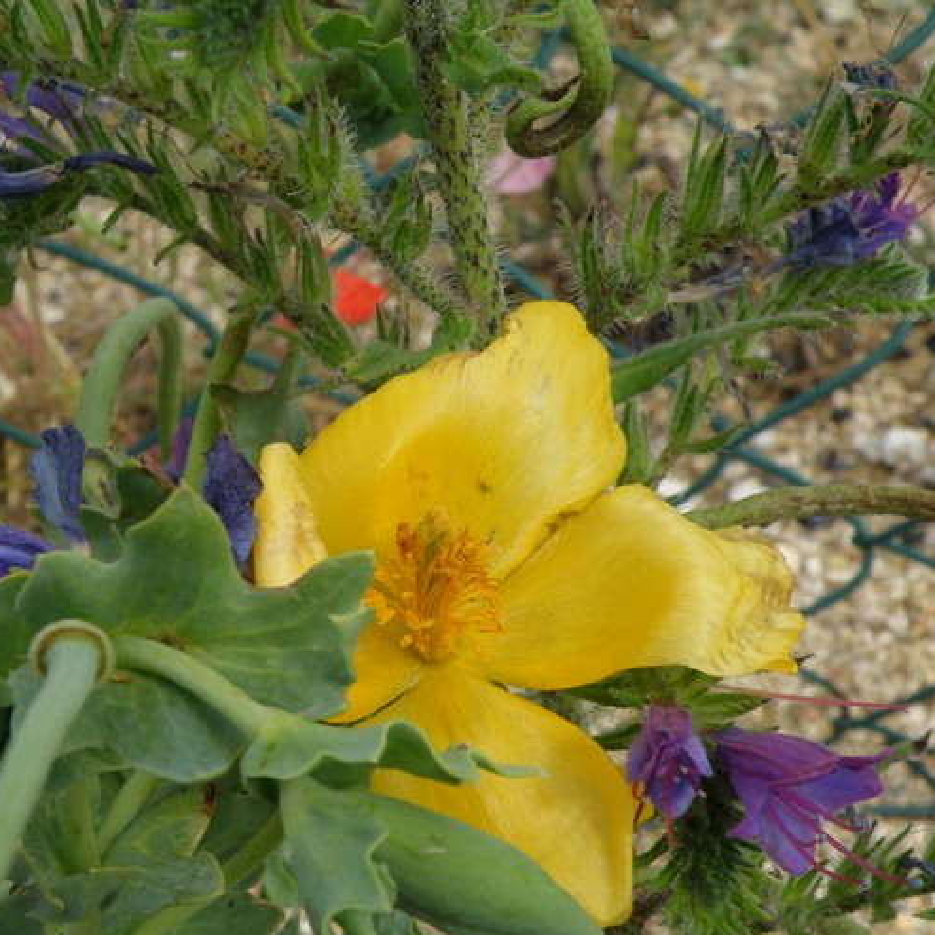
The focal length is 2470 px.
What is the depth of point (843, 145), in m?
0.294
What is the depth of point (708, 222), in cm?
30.4
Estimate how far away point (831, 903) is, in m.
0.333
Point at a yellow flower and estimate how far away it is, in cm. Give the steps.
Position in the image: (516, 581)
Opposite edges: (414, 376), (624, 916)
Apparent size = √((624 - 414)² + (916 - 376)²) = 579 px
Real size ≈ 7.0 cm
Distance from the camera = focal length · real size / apparent size = 2470 · 7.0 / 579 = 29.9 cm
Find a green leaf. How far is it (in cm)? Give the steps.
Position in the image: (217, 605)
Opposite edges: (38, 560), (353, 647)
Apparent size = √((353 - 38)² + (647 - 560)²) = 327 px
Real size ≈ 3.4 cm
Distance from the camera = focal length · real size / apparent size = 2470 · 3.4 / 327 = 25.7 cm
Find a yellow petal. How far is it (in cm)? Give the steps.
Position in the image: (475, 442)
Opposite edges: (258, 514), (607, 385)
Apparent size = √((607 - 258)² + (514 - 385)²) = 372 px
Real size ≈ 4.5 cm
Distance from the camera = focal length · real size / apparent size = 2470 · 4.5 / 372 = 29.9 cm
